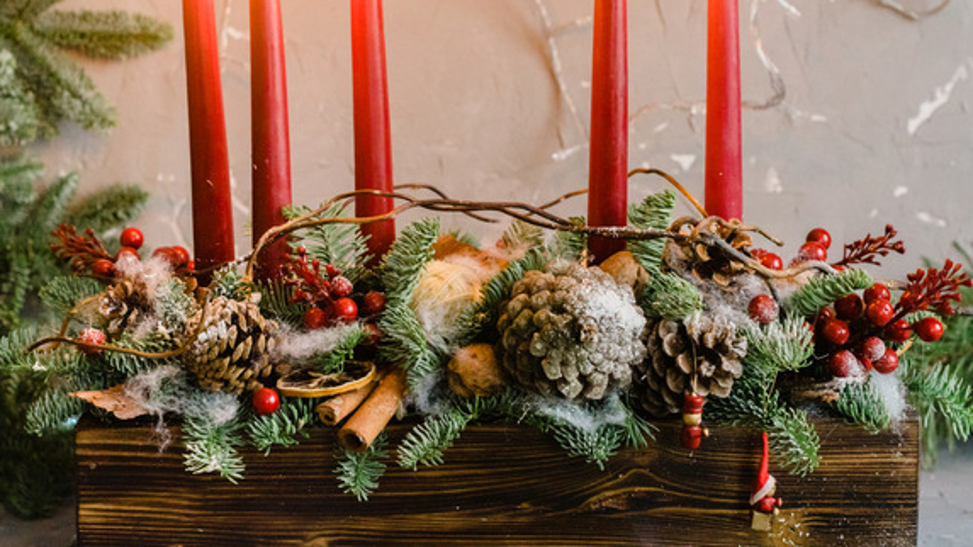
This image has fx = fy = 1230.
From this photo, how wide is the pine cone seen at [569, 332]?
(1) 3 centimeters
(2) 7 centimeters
2
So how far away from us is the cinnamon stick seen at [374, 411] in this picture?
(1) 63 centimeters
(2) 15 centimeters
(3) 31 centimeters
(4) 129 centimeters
1
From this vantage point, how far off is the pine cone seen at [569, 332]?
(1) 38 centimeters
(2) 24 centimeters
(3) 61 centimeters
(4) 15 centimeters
3
